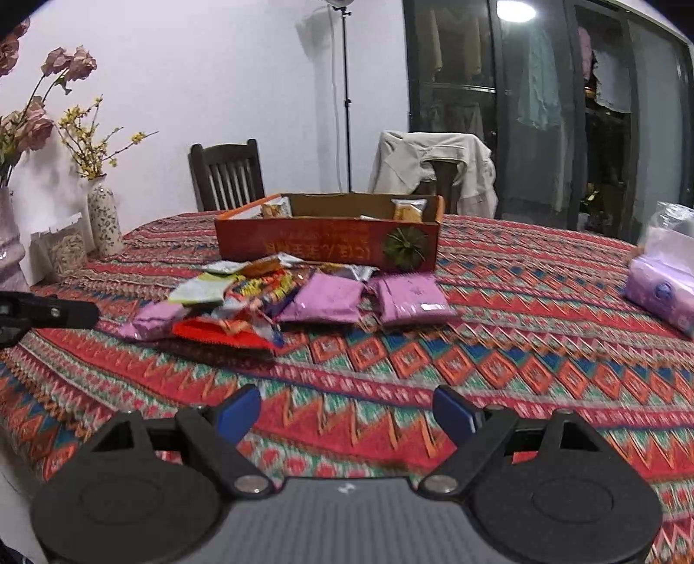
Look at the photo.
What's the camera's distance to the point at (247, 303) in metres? 0.259
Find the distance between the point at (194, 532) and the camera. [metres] 0.039
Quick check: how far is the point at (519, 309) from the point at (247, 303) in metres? 0.276
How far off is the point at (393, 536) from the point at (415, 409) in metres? 0.169
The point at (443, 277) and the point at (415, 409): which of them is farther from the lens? point at (443, 277)
